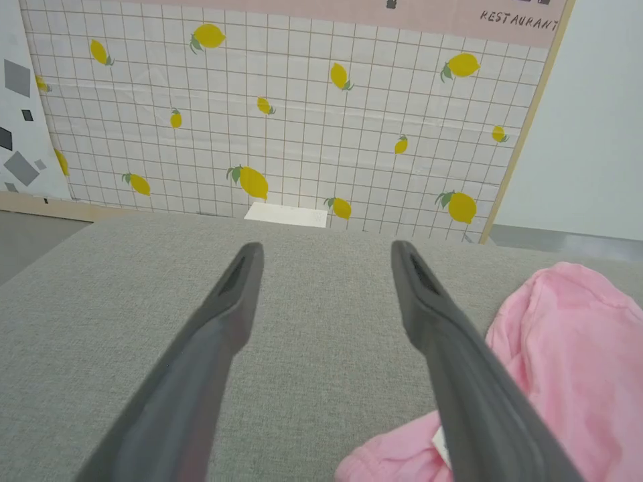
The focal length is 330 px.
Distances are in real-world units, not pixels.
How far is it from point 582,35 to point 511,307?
37.38 inches

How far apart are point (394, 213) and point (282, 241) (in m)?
0.609

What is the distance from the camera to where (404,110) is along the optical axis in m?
0.788

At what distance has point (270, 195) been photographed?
3.057ft

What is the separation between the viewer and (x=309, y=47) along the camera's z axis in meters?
0.726

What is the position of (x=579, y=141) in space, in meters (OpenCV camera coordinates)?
(0.778, -0.300, 0.962)

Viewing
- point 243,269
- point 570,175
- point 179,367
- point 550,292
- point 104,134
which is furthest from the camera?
point 570,175

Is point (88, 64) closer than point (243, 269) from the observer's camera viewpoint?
No

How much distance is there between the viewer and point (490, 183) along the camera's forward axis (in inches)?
34.26

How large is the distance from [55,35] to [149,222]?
0.713m

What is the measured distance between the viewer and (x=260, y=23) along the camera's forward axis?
70.3cm

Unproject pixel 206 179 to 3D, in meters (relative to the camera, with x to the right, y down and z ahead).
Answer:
(-0.330, -0.178, 0.919)

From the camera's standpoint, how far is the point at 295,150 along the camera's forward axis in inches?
33.76

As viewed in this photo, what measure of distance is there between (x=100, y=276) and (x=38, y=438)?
16.3 cm

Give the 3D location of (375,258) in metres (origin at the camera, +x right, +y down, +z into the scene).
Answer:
(0.060, 0.018, 0.370)

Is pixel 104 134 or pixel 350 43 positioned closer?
pixel 350 43

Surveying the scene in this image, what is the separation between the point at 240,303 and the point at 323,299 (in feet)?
0.718

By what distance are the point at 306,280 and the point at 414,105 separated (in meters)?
0.639

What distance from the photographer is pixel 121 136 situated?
0.863 metres

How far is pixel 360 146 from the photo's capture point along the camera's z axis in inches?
33.14

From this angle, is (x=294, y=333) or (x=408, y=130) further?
(x=408, y=130)

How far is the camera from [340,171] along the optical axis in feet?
2.890

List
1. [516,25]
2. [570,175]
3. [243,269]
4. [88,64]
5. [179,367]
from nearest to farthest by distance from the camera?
[179,367] < [243,269] < [516,25] < [88,64] < [570,175]
